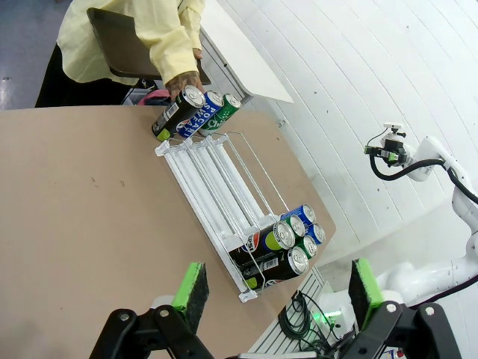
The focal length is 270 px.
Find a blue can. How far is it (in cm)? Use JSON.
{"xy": [187, 129], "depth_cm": 60.7}
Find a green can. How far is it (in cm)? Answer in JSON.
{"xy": [233, 104], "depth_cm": 64.8}
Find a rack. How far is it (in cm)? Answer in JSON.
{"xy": [226, 207], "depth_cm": 63.6}
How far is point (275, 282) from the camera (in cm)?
50.7
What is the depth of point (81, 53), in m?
0.654
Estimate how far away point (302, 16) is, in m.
1.820
